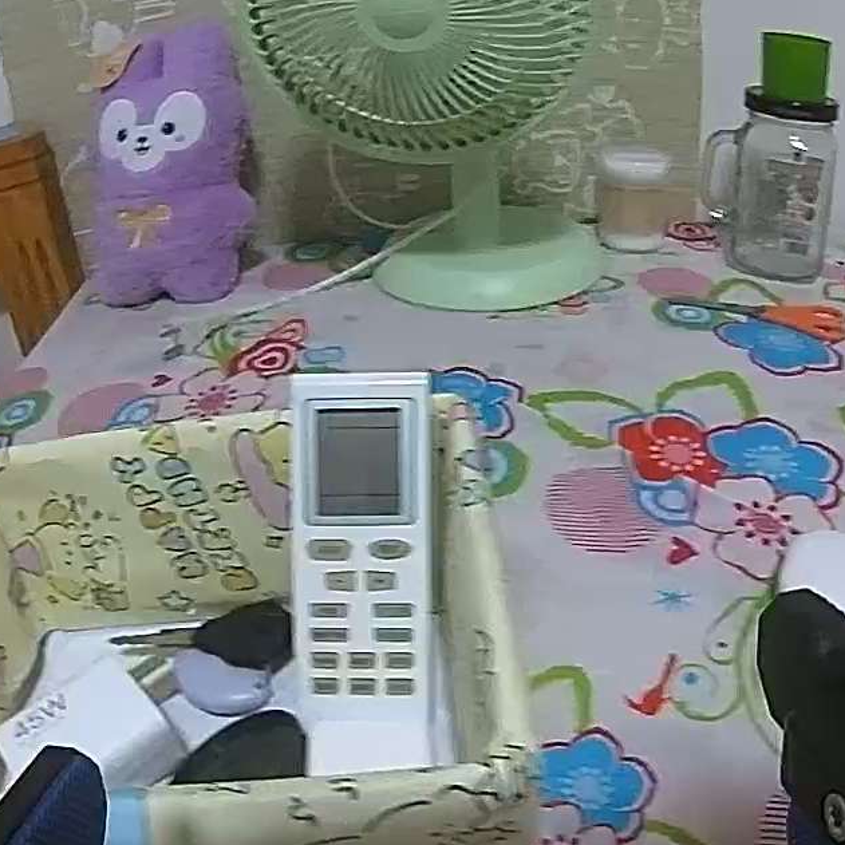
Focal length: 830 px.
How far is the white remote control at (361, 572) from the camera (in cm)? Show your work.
Real size ≈ 4.5 cm
Opposite edges: (293, 573), (433, 572)
Size in the image = sqrt((433 - 293)^2 + (573 - 572)^2) = 140 px
Distance from the camera = focal length * real size / size in the image = 830 * 4.5 / 140 = 26.7 cm
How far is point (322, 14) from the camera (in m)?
0.40
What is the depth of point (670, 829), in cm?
24.8
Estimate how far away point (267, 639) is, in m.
0.30
